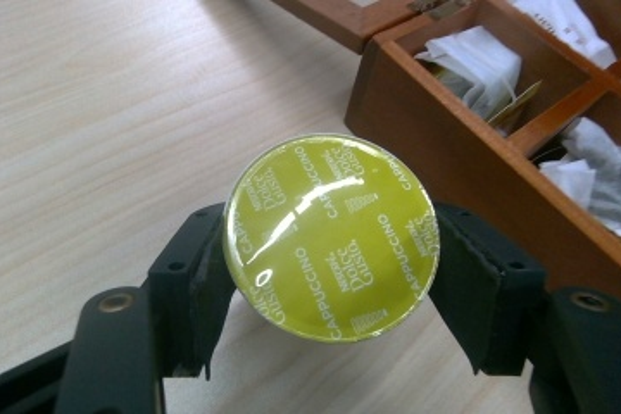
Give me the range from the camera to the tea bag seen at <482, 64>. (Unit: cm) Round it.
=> Around 15 cm
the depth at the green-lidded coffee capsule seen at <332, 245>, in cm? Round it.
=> Around 8 cm
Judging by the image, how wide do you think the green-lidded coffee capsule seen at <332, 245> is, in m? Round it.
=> Around 0.05 m
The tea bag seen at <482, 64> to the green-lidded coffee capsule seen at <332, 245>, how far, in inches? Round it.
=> Around 4 in
